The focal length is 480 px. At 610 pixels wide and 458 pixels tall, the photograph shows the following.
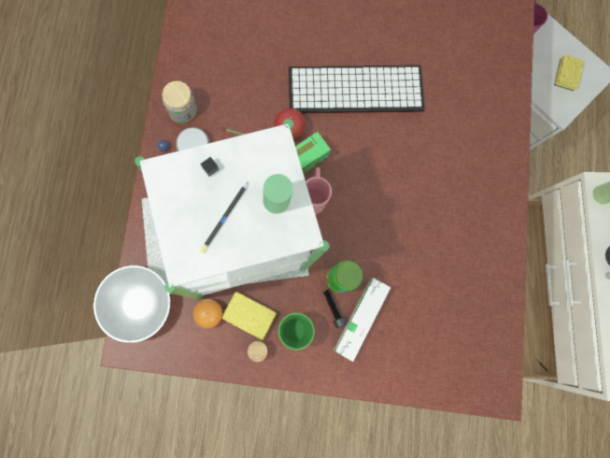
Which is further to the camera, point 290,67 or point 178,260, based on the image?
point 290,67

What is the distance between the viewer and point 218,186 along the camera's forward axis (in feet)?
2.657

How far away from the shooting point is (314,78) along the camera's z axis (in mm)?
1284

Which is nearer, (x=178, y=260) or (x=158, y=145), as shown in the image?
(x=178, y=260)

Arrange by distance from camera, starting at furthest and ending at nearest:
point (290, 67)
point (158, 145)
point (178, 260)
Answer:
point (290, 67) > point (158, 145) > point (178, 260)

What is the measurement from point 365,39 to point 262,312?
79.3 cm

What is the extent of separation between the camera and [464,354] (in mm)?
1209

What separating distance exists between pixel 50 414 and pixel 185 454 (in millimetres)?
591

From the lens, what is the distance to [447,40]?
135.8 cm

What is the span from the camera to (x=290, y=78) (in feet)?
4.203

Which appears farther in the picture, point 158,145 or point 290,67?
point 290,67

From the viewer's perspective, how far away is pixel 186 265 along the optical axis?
0.781 metres

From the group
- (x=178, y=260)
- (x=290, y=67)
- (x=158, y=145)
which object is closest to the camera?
(x=178, y=260)

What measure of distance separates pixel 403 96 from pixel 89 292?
4.264 feet

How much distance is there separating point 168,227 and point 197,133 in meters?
0.487

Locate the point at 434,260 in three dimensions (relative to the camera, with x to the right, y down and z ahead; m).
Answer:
(0.327, 0.079, 1.244)

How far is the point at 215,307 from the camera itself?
1117 mm

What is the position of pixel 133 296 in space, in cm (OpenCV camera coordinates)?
(-42.4, 16.7, 115.2)

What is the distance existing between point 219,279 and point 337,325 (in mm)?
341

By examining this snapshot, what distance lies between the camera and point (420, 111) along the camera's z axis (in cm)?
131.0

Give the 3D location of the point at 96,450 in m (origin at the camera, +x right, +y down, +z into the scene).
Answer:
(-0.866, 0.923, 1.930)

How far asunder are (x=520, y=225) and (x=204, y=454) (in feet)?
4.998

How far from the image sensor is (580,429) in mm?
2136
